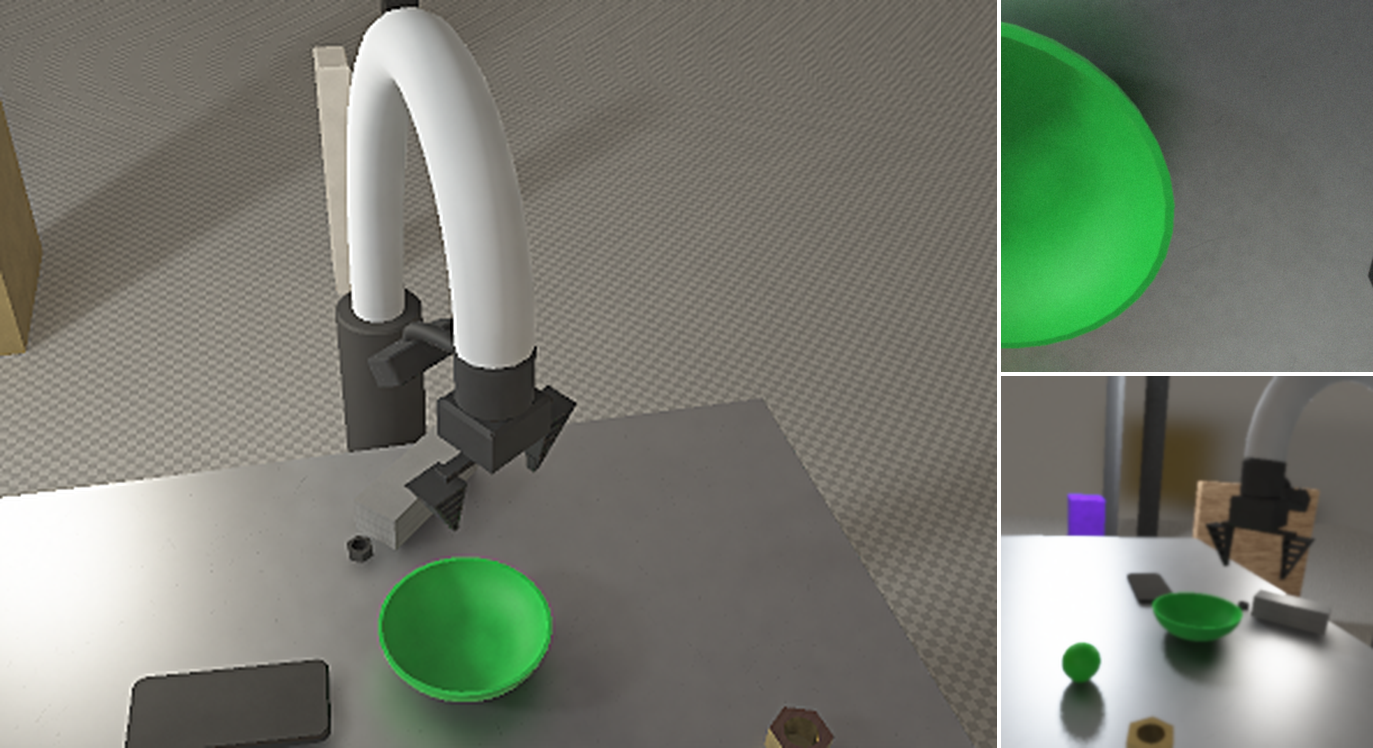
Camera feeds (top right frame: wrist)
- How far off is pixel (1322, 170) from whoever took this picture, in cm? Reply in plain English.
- Pixel (1322, 170) lies at roughly 21.5 cm from the camera.
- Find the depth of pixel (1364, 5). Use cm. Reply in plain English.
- The camera is separated from pixel (1364, 5) by 18.2 cm.
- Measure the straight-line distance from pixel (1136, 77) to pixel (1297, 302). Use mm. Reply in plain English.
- As the crow flies, pixel (1136, 77) to pixel (1297, 302) is 131 mm.
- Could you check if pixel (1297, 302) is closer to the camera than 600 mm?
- yes
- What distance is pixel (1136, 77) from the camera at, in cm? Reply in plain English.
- From where the picture was taken, pixel (1136, 77) is about 19.1 cm away.
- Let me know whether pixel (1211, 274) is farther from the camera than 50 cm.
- no
